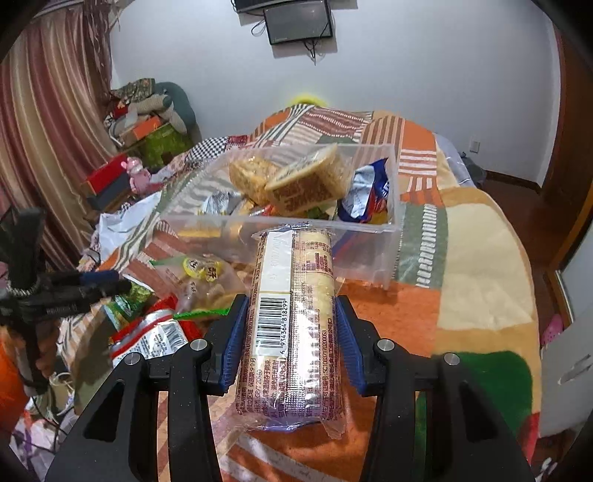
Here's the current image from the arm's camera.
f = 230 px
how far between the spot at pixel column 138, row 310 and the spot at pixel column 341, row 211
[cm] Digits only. 23.4
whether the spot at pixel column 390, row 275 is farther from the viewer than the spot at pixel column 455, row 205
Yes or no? No.
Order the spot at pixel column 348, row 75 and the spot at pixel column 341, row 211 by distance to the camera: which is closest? spot at pixel column 341, row 211
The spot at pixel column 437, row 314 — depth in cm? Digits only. 16.4
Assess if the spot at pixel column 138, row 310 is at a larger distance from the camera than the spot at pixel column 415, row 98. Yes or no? No.
